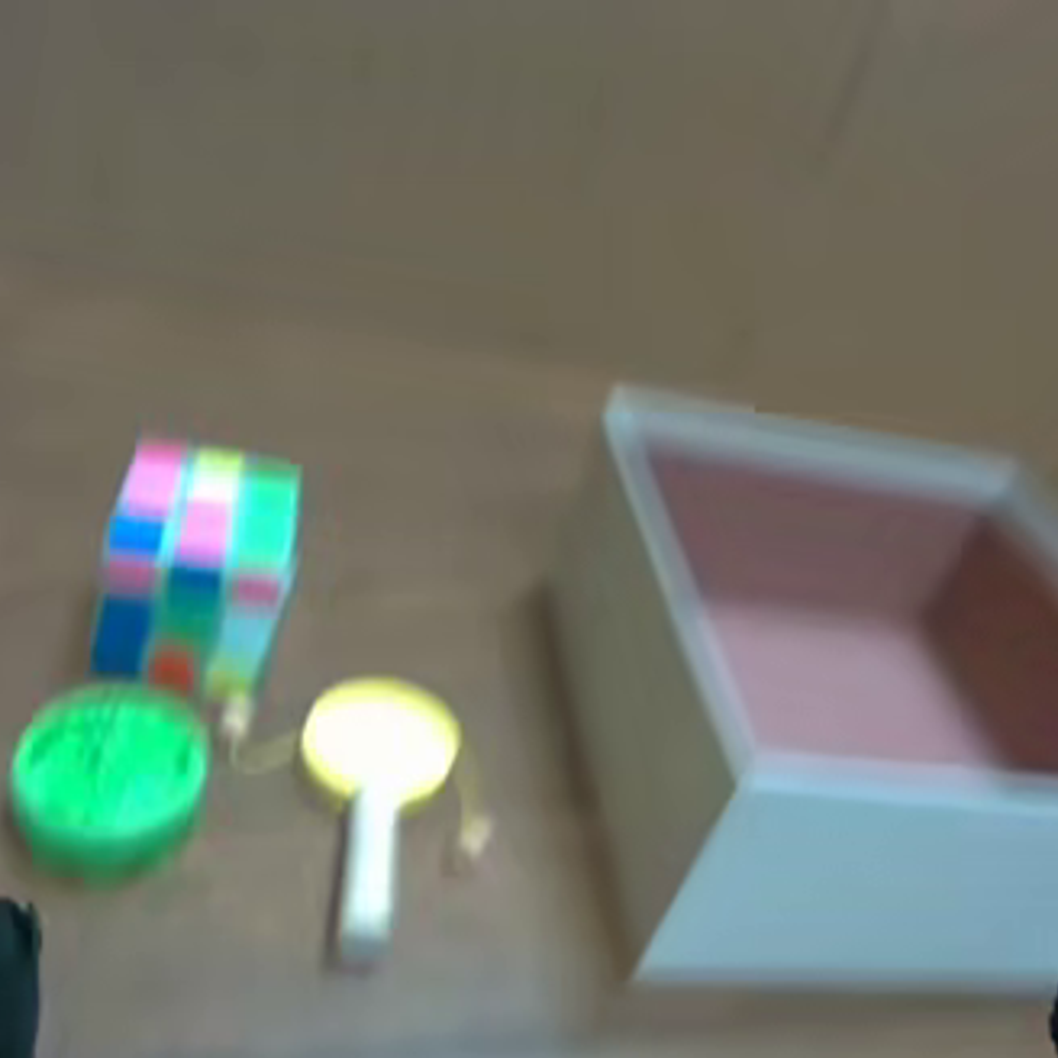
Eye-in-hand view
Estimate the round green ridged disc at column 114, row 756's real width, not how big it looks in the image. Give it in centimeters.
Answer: roughly 5 centimeters
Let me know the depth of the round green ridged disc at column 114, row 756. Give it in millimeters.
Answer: Its depth is about 301 millimeters.
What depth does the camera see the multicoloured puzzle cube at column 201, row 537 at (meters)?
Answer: It's about 0.33 meters away.
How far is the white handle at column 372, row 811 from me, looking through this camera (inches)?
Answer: Approximately 13 inches.
